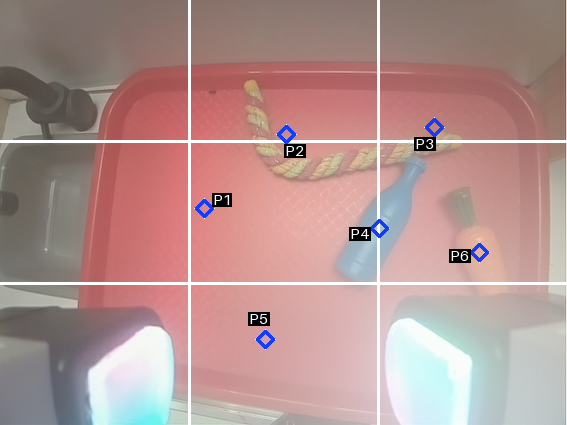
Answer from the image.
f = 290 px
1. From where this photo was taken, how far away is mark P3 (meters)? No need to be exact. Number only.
0.24
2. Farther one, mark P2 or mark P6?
mark P2
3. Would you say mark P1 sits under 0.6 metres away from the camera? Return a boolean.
true
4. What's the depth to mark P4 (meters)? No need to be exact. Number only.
0.22
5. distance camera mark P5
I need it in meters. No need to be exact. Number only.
0.25
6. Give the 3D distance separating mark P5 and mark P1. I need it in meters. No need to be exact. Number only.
0.13
